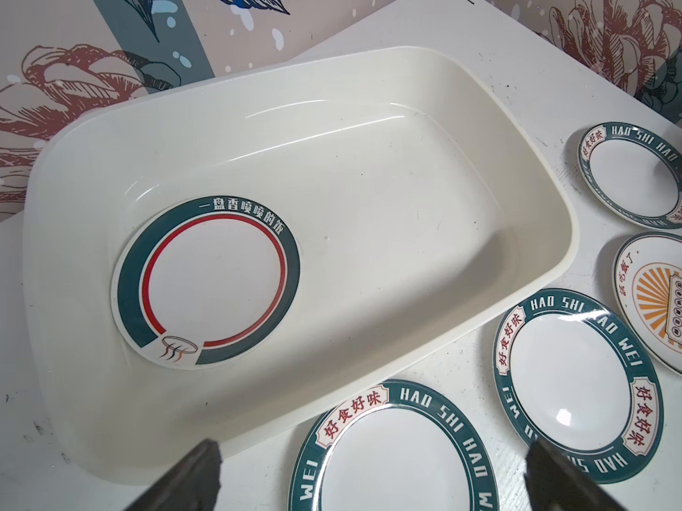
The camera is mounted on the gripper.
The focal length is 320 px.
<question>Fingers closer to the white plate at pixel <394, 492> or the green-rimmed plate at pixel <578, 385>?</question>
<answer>the white plate</answer>
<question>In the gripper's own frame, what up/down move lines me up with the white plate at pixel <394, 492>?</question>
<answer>down by 7.9 inches</answer>
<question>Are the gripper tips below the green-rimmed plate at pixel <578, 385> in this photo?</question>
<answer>yes</answer>
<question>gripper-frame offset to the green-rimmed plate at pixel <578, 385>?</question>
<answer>right by 8.8 inches, then down by 6.4 inches, then forward by 7.3 inches</answer>
